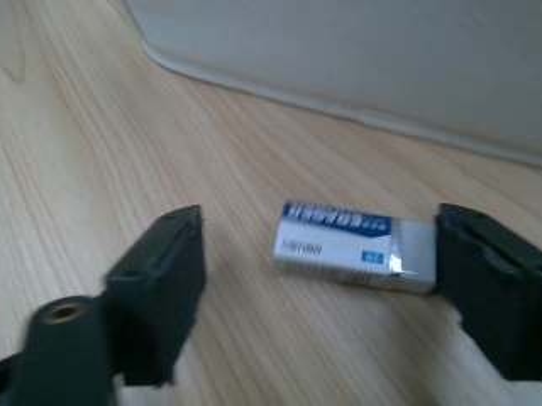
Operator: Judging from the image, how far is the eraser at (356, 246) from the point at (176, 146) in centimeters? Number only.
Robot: 7.2
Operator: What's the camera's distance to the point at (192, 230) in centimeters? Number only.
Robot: 8.2
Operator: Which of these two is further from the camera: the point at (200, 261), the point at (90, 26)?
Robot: point at (90, 26)
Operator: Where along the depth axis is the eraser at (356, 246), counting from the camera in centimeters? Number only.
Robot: 9.6
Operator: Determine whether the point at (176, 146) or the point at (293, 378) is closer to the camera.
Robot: point at (293, 378)
